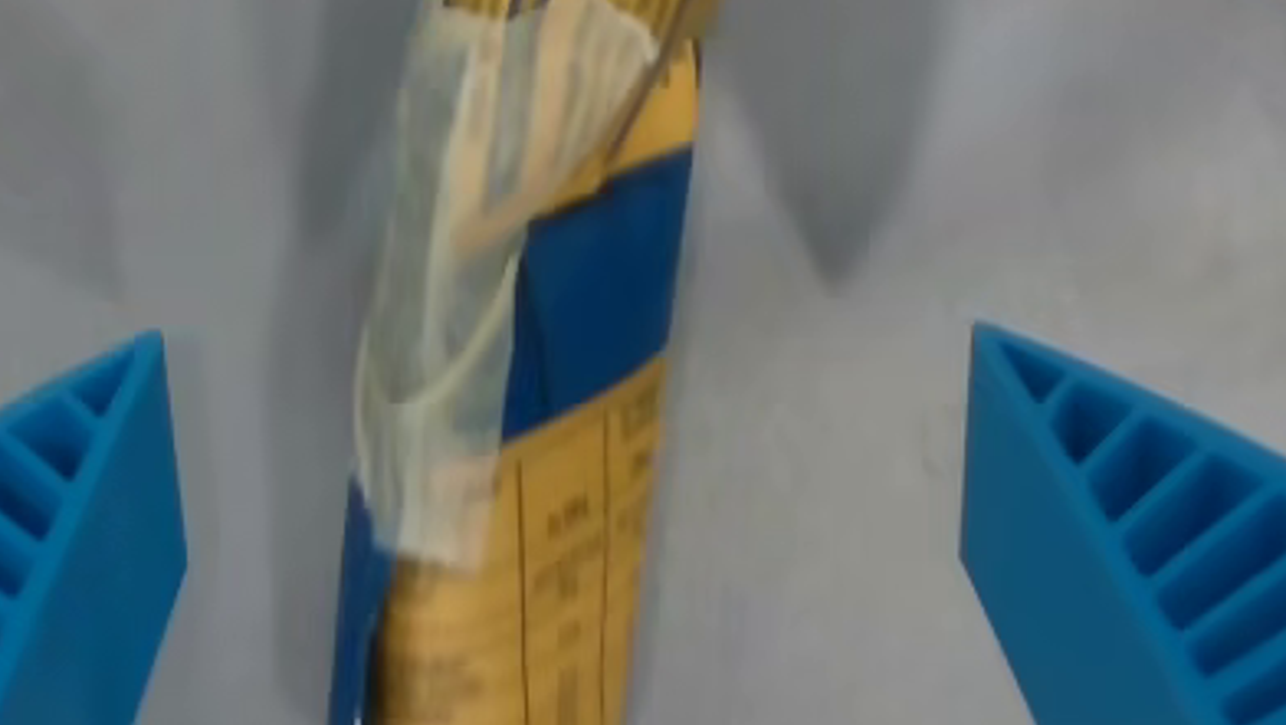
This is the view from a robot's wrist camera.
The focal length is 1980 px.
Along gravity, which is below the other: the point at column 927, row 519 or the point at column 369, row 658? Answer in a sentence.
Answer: The point at column 927, row 519 is lower.
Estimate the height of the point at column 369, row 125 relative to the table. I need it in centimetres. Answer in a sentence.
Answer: It's 0.0 cm up.
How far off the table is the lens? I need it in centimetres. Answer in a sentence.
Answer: It's 21.0 cm up.
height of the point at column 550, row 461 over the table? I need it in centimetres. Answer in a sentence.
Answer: It's 2.9 cm up.
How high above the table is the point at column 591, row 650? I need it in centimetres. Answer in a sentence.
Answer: Its height is 2.3 cm.
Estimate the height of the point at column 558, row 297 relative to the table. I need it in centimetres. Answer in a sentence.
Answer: Its height is 2.8 cm.
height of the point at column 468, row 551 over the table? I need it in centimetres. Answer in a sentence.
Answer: It's 3.6 cm up.
